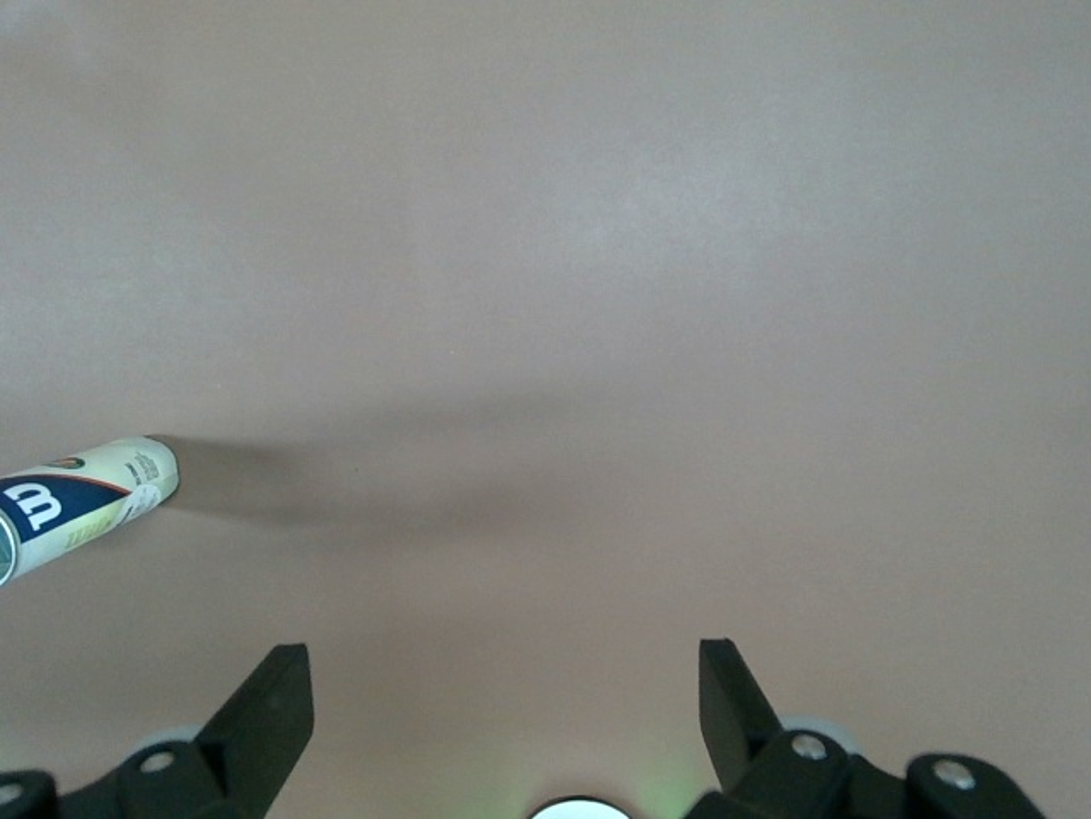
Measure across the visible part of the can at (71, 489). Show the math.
Actual span ≈ 7.1 cm
Edge pixels: (57, 459), (95, 536)
Span in the image = √((95 - 57)² + (536 - 459)²) = 86 px
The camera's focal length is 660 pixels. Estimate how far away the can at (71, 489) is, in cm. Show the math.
Distance = focal length · actual span / span in the image = 660 · 7.1 / 86 = 54.5 cm
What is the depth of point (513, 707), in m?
0.693
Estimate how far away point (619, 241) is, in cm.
60.7
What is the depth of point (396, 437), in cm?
64.7
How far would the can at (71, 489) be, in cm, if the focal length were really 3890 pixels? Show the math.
Distance = focal length · actual span / span in the image = 3890 · 7.1 / 86 = 321.2 cm
